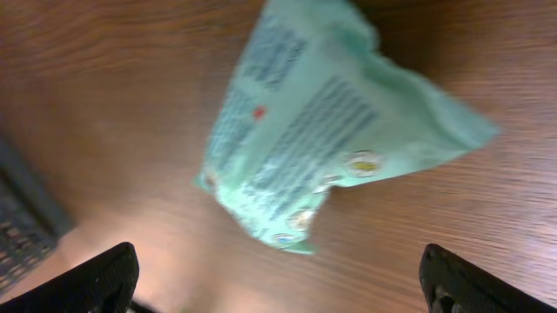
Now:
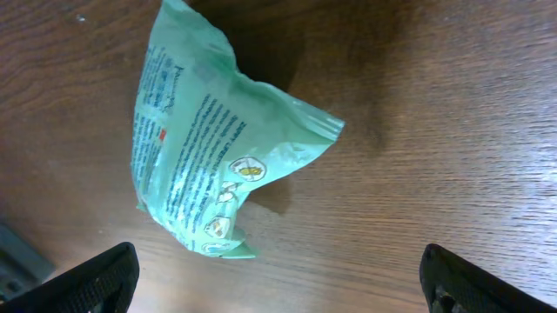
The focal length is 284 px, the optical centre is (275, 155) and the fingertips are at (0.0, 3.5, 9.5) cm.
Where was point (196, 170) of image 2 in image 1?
[300, 156]
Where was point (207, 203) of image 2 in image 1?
[301, 192]
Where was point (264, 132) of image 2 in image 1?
[395, 127]
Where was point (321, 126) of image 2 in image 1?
[463, 130]
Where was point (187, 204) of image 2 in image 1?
[274, 190]
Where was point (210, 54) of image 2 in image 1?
[342, 31]
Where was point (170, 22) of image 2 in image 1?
out of view
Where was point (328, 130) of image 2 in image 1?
[469, 136]
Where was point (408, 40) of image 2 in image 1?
out of view
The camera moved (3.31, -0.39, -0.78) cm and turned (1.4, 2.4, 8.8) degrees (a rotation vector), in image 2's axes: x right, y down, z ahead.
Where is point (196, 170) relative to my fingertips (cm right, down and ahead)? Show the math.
In image 1: (300, 156)
Lens distortion: small
Corrected for the turn = (300, 156) rotated by (-1.4, -2.4, -8.8) degrees = (288, 160)
Disparity in x = 288 - 196 = 92 px
Pixels from centre = 288 - 275 = 13 px
Depth = (focal length × move right - pixels from centre × move ahead) / disparity = (284 × 3.31 - 13 × (-0.78)) / 92 = (940.04 - (-10.14)) / 92 = 950.18 / 92 = 10.3 cm
Right of the camera = (x - centre x) × depth / focal length = (196 - 275) × 10.3 / 284 = -2.9 cm
Down from the camera = (y - centre y) × depth / focal length = (170 - 155) × 10.3 / 284 = 0.5 cm
From the fingertips = (right, down, depth) - fingertips = (-2.9, 0.5, 10.3) - (0.0, 3.5, 9.5) = (-2.9, -3.0, 0.8) cm
Would closing now pinch that exact spot? no
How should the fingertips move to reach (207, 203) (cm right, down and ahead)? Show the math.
In image 1: (301, 192)
Lens distortion: small
Corrected for the turn = (301, 192) rotated by (-1.4, -2.4, -8.8) degrees = (295, 195)
Disparity in x = 295 - 207 = 88 px
Pixels from centre = 295 - 275 = 20 px
Depth = (focal length × move right - pixels from centre × move ahead) / disparity = (284 × 3.31 - 20 × (-0.78)) / 88 = (940.04 - (-15.6)) / 88 = 955.64 / 88 = 10.9 cm
Right of the camera = (x - centre x) × depth / focal length = (207 - 275) × 10.9 / 284 = -2.6 cm
Down from the camera = (y - centre y) × depth / focal length = (203 - 155) × 10.9 / 284 = 1.8 cm
From the fingertips = (right, down, depth) - fingertips = (-2.6, 1.8, 10.9) - (0.0, 3.5, 9.5) = (-2.6, -1.7, 1.4) cm
Would closing now pinch that exact spot? no
